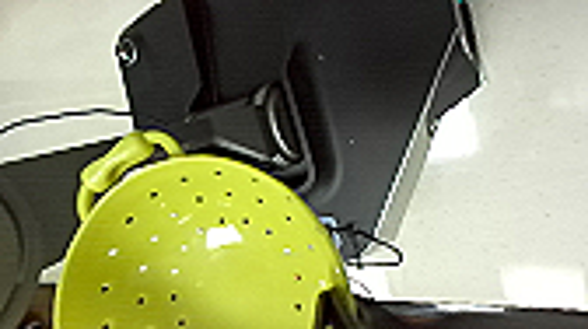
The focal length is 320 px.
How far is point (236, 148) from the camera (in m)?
0.40
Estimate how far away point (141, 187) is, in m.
0.14
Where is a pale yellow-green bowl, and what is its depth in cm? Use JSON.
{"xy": [197, 257], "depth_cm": 15.8}
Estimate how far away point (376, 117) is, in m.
0.43
